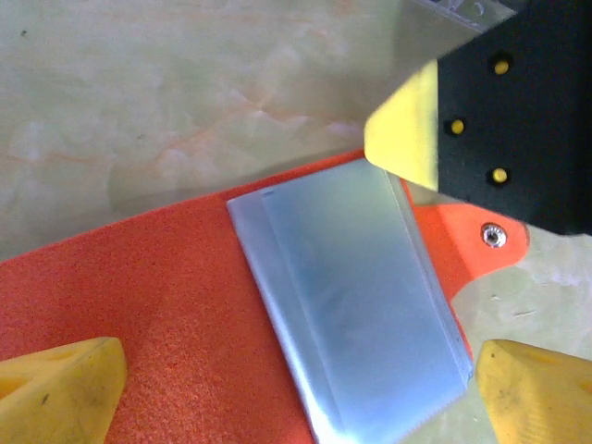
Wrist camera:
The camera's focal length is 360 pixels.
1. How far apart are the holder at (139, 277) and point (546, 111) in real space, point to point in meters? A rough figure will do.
I'd say 0.12 m.
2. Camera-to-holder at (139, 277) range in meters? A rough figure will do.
The camera is 0.11 m from the holder at (139, 277).
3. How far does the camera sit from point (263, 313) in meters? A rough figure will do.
0.12 m, roughly.
